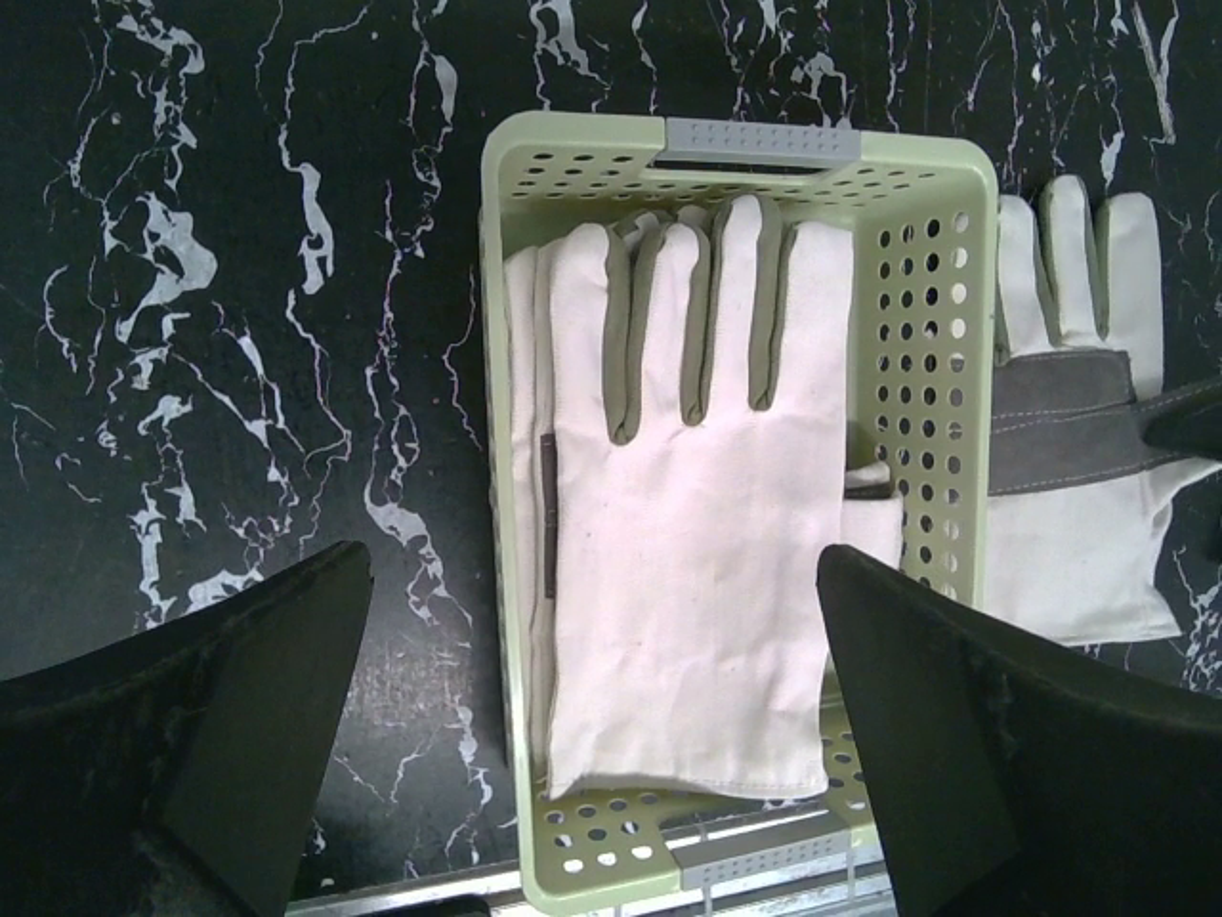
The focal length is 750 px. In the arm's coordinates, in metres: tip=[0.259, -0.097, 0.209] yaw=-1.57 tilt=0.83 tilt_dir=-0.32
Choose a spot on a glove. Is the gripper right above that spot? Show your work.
Glove: pixel (1079, 488)
Going straight down, the gripper lands at: (457, 465)
Error right in the picture ≈ 0.324 m
Error up in the picture ≈ -0.017 m
Picture right, in the arm's axes = (cos(yaw), sin(yaw)) = (cos(-1.57), sin(-1.57)) = (0.001, -1.000)
Picture up, in the arm's axes = (-sin(yaw), cos(yaw)) = (1.000, 0.001)
Move = error right * picture right + error up * picture up = 0.324 * (0.001, -1.000) + (-0.017) * (1.000, 0.001) = (-0.017, -0.324) m
New position = tip + move = (0.259, -0.097) + (-0.017, -0.324) = (0.242, -0.421) m
Length of the move = sqrt((-0.017)^2 + (-0.324)^2) = 0.324 m
Lined up (within 0.02 m)? 0.324 >= 0.02, so no
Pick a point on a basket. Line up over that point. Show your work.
Basket: pixel (913, 199)
Going straight down, the gripper lands at: (457, 465)
Error right in the picture ≈ 0.193 m
Error up in the picture ≈ 0.118 m
Picture right, in the arm's axes = (cos(yaw), sin(yaw)) = (cos(-1.57), sin(-1.57)) = (0.001, -1.000)
Picture up, in the arm's axes = (-sin(yaw), cos(yaw)) = (1.000, 0.001)
Move = error right * picture right + error up * picture up = 0.193 * (0.001, -1.000) + 0.118 * (1.000, 0.001) = (0.118, -0.193) m
New position = tip + move = (0.259, -0.097) + (0.118, -0.193) = (0.377, -0.290) m
Length of the move = sqrt(0.118^2 + (-0.193)^2) = 0.226 m
Lined up before the move (within 0.02 m)? 0.226 >= 0.02, so no
